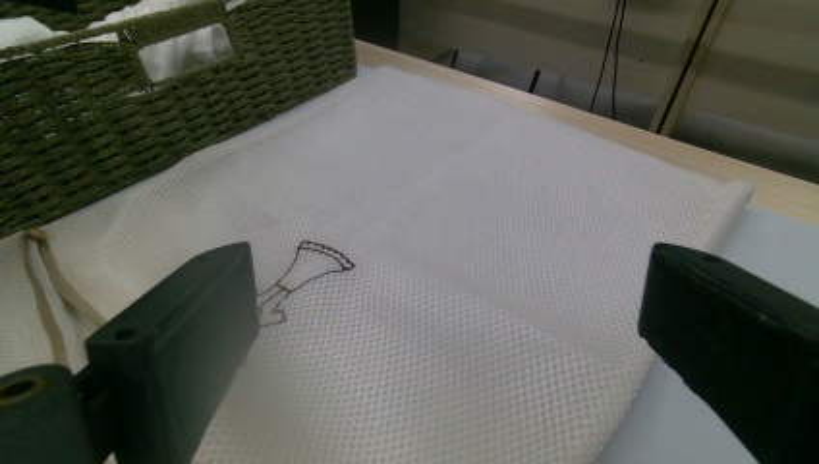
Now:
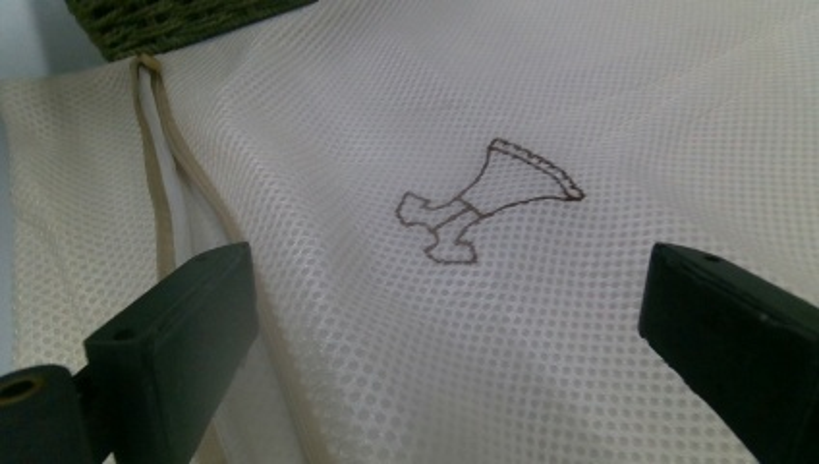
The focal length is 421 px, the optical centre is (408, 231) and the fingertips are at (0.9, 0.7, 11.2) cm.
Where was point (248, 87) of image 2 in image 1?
[119, 239]
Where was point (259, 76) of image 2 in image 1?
[129, 228]
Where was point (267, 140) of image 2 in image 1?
[136, 272]
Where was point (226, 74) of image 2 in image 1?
[102, 231]
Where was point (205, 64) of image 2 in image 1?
[84, 227]
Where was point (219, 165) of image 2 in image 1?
[100, 296]
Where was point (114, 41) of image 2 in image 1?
[2, 222]
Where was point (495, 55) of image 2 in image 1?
[303, 184]
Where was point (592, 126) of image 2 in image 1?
[363, 221]
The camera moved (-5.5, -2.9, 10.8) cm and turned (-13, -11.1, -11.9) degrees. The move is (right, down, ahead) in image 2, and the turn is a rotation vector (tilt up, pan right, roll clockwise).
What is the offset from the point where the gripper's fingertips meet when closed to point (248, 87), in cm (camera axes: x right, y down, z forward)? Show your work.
Same point in image 1: (119, 239)
Lens distortion: small, but the shift is too small to rely on once the turn is undone
Depth by eye ≈ 23.5 cm
Right of the camera = (x - centre x) · depth / focal length = (248 - 408) · 23.5 / 421 = -8.9 cm
Down from the camera = (y - centre y) · depth / focal length = (87 - 231) · 23.5 / 421 = -8.0 cm
Offset = (right, down, depth) - fingertips = (-8.9, -8.0, 23.5) - (0.9, 0.7, 11.2) = (-9.8, -8.7, 12.3) cm
Between the fingers? no
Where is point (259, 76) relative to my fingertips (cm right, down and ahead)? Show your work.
Same point in image 1: (129, 228)
Lens distortion: small, but the shift is too small to rely on once the turn is undone
Depth by eye ≈ 24.1 cm
Right of the camera = (x - centre x) · depth / focal length = (259 - 408) · 24.1 / 421 = -8.5 cm
Down from the camera = (y - centre y) · depth / focal length = (76 - 231) · 24.1 / 421 = -8.9 cm
Offset = (right, down, depth) - fingertips = (-8.5, -8.9, 24.1) - (0.9, 0.7, 11.2) = (-9.4, -9.6, 12.9) cm
Between the fingers? no
